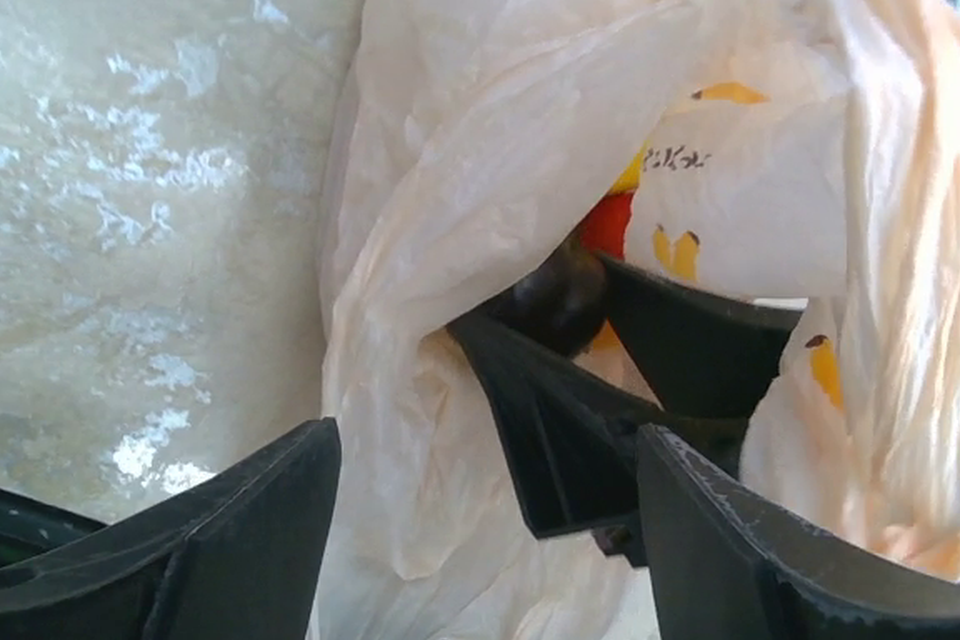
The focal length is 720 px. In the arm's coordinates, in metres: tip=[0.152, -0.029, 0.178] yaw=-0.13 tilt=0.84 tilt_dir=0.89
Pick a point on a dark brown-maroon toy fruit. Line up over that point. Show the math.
Dark brown-maroon toy fruit: pixel (557, 297)
Going straight down, the gripper lands at: (340, 352)
Offset right in the image ~ 0.079 m
Offset up in the image ~ 0.015 m
Image right, in the arm's axes = (cos(yaw), sin(yaw)) = (cos(-0.13), sin(-0.13)) = (0.992, -0.130)
Image up, in the arm's axes = (-sin(yaw), cos(yaw)) = (0.130, 0.992)
Move = offset right * image right + offset up * image up = 0.079 * (0.992, -0.130) + 0.015 * (0.130, 0.992) = (0.080, 0.005) m
Target = tip + move = (0.152, -0.029) + (0.080, 0.005) = (0.232, -0.024) m
Length of the move = sqrt(0.080**2 + 0.005**2) = 0.080 m
Lined up already (within 0.02 m)? 0.080 >= 0.02, so no
